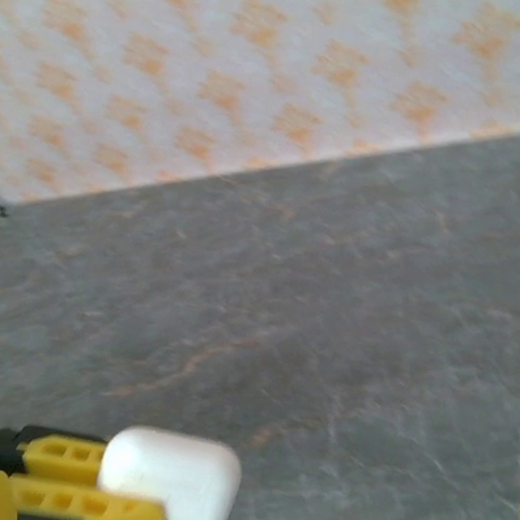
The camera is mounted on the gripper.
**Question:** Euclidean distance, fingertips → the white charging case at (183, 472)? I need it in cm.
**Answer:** Around 13.1 cm

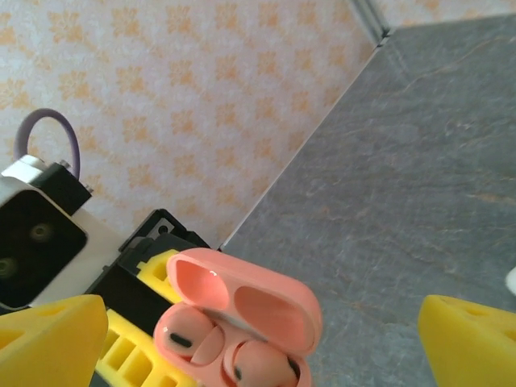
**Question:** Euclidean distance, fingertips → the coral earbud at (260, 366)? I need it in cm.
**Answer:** Around 1.5 cm

